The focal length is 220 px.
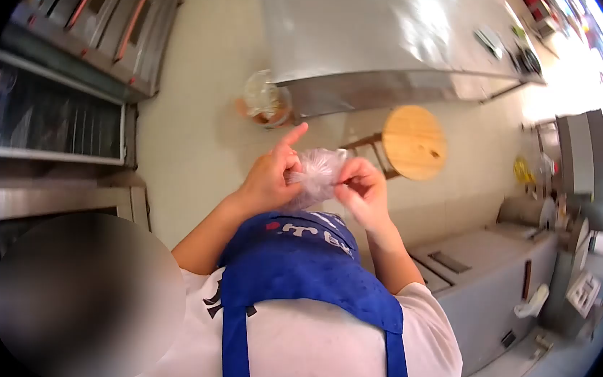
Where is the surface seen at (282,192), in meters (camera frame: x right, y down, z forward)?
(-0.027, 0.006, 0.322)

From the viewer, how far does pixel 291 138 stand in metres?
0.301

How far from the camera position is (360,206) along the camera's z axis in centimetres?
28.8

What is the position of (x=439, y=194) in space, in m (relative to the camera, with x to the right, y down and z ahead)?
(0.852, 0.042, 1.176)

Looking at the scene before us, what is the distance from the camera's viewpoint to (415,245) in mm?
1307

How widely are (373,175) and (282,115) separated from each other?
96.8 cm

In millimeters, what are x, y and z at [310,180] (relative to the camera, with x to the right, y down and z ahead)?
(14, -12, 336)

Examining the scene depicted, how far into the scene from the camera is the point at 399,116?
720mm

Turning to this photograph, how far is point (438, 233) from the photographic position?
4.068 feet

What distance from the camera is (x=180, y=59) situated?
1808 millimetres

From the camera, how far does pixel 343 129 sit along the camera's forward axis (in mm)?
1357

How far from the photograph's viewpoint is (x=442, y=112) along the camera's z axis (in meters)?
1.194

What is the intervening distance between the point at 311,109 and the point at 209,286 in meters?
1.142

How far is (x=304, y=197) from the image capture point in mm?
393
